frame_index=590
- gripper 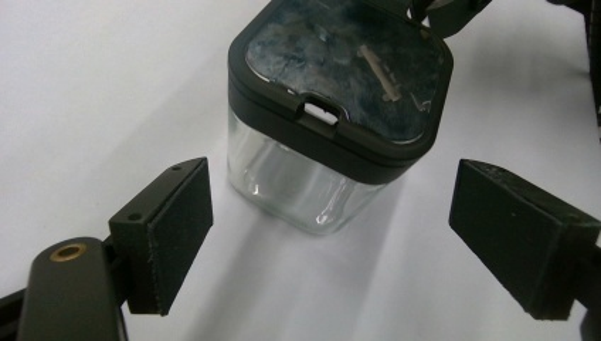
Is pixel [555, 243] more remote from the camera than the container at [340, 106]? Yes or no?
no
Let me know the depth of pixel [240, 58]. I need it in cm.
9.9
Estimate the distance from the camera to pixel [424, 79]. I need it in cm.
11.1
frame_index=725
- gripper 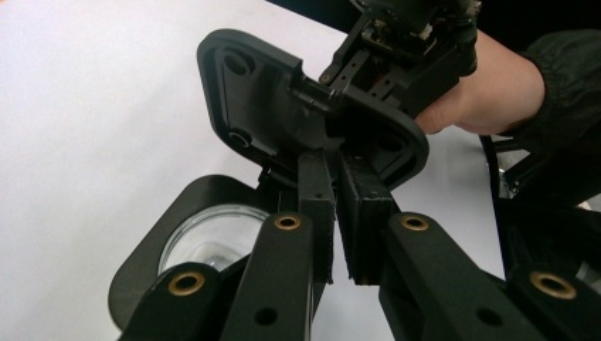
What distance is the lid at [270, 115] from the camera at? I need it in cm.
10.1
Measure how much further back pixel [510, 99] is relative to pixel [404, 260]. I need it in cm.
13.2
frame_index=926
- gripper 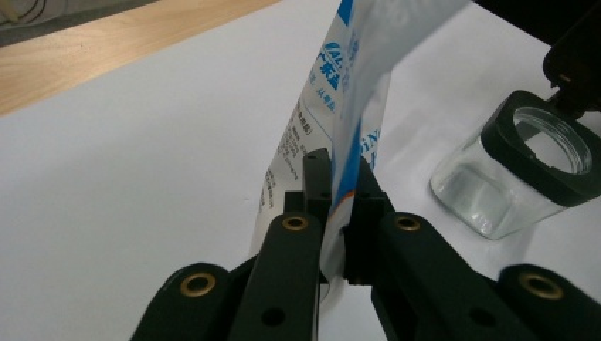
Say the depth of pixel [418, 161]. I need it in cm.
27.7
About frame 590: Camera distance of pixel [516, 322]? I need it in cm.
16.4
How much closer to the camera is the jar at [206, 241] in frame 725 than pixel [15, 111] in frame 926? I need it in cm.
10.9
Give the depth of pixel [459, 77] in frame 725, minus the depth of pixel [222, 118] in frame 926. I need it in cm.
-8.8
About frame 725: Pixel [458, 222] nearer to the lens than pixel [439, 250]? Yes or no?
no
